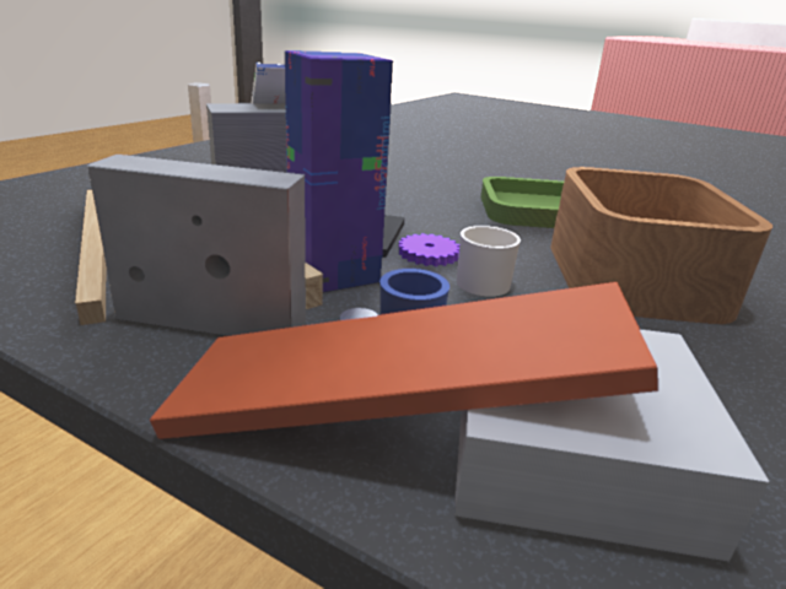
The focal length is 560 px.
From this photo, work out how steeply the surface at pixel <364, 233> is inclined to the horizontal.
approx. 90°

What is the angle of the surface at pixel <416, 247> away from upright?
approx. 89°

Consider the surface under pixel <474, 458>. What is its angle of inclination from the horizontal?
approx. 90°

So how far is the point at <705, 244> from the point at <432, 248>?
approx. 18 centimetres

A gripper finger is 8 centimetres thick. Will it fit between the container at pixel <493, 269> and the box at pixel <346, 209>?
no

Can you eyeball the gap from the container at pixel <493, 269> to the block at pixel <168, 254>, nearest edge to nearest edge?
approx. 11 centimetres

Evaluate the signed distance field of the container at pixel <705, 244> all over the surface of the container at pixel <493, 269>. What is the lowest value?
approx. 4 centimetres

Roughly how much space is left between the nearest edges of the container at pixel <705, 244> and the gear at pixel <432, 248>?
approx. 7 centimetres

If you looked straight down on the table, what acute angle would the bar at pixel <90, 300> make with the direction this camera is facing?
approx. 26°

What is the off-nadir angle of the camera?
approx. 63°

